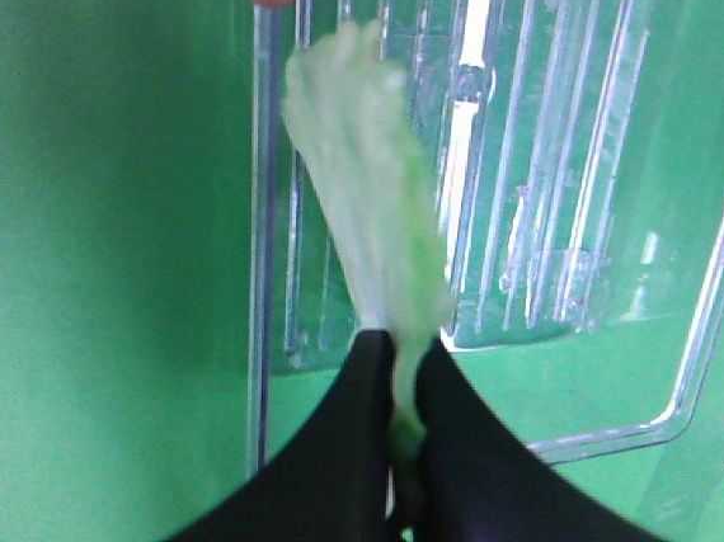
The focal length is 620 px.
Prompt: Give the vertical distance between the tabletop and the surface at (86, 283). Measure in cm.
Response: 0.0 centimeters

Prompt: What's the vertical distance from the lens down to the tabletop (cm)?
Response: 16.7 centimeters

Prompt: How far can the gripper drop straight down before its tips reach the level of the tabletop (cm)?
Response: 7.2 centimeters

